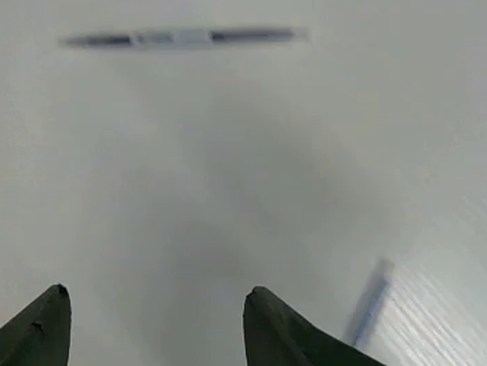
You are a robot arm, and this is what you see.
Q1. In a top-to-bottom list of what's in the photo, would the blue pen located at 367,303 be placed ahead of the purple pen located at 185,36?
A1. No.

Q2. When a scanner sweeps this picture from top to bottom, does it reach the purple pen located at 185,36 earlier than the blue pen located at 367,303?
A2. Yes.

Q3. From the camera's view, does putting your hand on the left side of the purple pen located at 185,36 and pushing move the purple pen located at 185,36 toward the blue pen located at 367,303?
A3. Yes.

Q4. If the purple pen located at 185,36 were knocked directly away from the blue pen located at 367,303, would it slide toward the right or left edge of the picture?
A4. Left.

